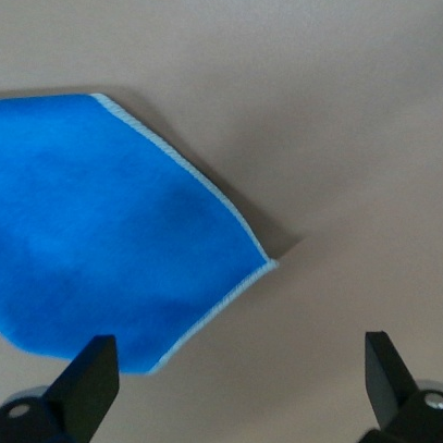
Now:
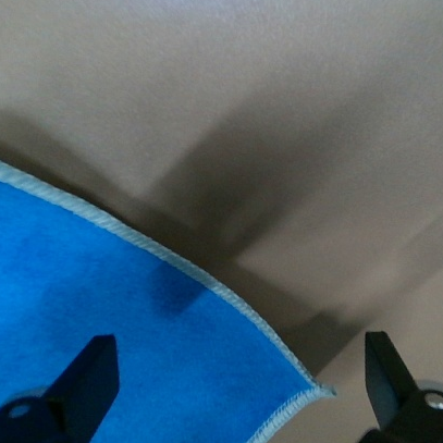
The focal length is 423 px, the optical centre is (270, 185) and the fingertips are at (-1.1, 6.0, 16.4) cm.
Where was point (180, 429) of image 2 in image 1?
[188, 283]
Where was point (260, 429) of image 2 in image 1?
[234, 288]
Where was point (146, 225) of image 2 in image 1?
[192, 159]
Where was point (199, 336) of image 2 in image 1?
[208, 228]
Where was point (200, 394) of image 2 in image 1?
[203, 263]
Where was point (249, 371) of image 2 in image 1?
[232, 253]
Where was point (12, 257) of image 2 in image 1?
[117, 164]
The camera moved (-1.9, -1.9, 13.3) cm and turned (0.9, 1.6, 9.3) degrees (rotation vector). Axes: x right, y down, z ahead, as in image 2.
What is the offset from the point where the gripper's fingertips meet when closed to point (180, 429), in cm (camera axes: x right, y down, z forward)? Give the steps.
Same point in image 1: (188, 283)
Lens distortion: small
With the camera's turn undone = (188, 283) rotated by (-0.9, -1.6, -9.3) degrees = (193, 304)
Disparity in y = 304 - 429 = -125 px
Pixels from centre = 304 - 185 = 119 px
Depth = (focal length * move down - pixels from centre * move ahead) / disparity = (423 * (-1.9) - 119 * 13.3) / (-125) = (-803.7 - 1582.7) / (-125) = -2386.4 / (-125) = 19.1 cm
Right of the camera ≈ -4.1 cm
Down from the camera ≈ 11.2 cm
Offset = (right, down, depth) - fingertips = (-4.1, 11.2, 19.1) - (-1.1, 6.0, 16.4) = (-3.0, 5.2, 2.7) cm
Between the fingers? no
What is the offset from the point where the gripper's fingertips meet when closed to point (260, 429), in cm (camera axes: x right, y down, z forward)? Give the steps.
Same point in image 1: (234, 288)
Lens distortion: small
With the camera's turn undone = (234, 288) rotated by (-0.9, -1.6, -9.3) degrees = (240, 301)
Disparity in y = 301 - 429 = -128 px
Pixels from centre = 301 - 185 = 116 px
Depth = (focal length * move down - pixels from centre * move ahead) / disparity = (423 * (-1.9) - 116 * 13.3) / (-128) = (-803.7 - 1542.8) / (-128) = -2346.5 / (-128) = 18.3 cm
Right of the camera = (x - centre x) * depth / focal length = (260 - 270) * 18.3 / 423 = -0.4 cm
Down from the camera = (y - centre y) * depth / focal length = (429 - 185) * 18.3 / 423 = 10.6 cm
Offset = (right, down, depth) - fingertips = (-0.4, 10.6, 18.3) - (-1.1, 6.0, 16.4) = (0.7, 4.6, 1.9) cm
Between the fingers? no
